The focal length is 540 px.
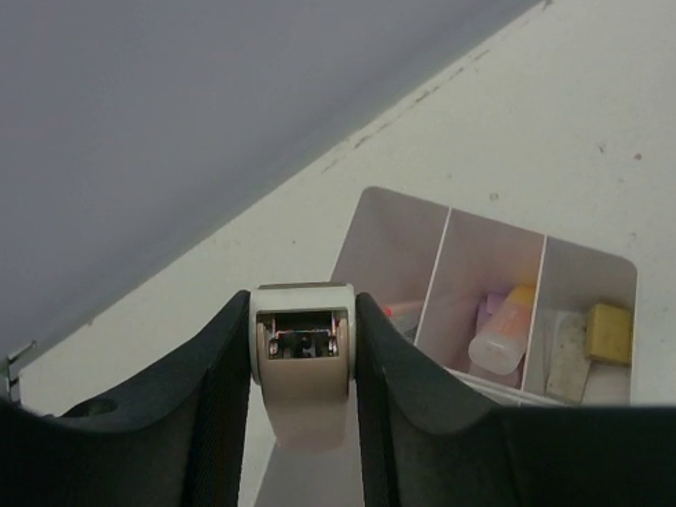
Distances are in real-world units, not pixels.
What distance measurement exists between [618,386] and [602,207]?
0.135 metres

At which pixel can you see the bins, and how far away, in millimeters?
[399, 247], 343 millimeters

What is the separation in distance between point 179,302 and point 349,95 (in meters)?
0.266

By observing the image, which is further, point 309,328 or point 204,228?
point 204,228

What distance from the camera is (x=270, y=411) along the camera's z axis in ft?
0.458

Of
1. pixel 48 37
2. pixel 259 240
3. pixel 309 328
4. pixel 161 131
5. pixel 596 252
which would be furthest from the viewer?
pixel 259 240

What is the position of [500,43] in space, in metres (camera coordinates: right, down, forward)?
(0.160, -0.208, 0.526)

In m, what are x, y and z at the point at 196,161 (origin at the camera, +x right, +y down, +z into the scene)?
(-0.138, -0.089, 0.517)

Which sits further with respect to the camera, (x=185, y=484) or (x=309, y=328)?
(x=309, y=328)

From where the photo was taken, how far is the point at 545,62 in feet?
1.604

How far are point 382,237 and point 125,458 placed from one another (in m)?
0.277

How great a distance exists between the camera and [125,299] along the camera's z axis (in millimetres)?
541

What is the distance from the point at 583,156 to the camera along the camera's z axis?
1.386ft

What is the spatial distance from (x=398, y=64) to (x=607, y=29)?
195 mm

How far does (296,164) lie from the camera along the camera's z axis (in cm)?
55.2

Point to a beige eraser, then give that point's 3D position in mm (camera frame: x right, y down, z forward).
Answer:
[302,387], at (-9, 33, 135)

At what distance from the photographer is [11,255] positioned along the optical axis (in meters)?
0.491

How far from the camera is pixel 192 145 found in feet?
1.650

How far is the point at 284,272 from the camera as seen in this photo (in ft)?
1.569
